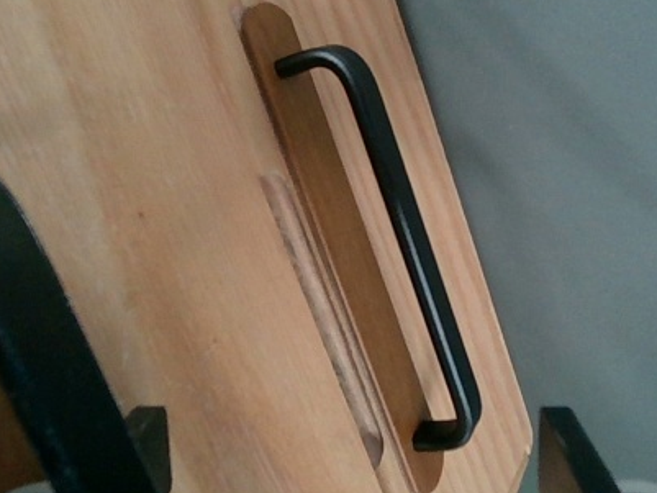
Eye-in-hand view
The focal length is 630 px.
- What is the distance between the camera and the thicker black bar at pixel (0, 300)? I need it in inches.
- About 3.4in
- What is the distance between the camera and pixel (564, 248)? I need it in inches.
- About 13.5in
- What is the distance between the camera and pixel (602, 210)? I need it in inches.
- About 12.7in
- What is the distance between the camera and pixel (579, 248)? I need it in inches.
- About 13.3in
- What is the distance between the camera and pixel (372, 115)? I need it in inches.
- About 8.6in
- What is the distance between the camera and pixel (40, 235)? I need it in inches.
- About 5.6in
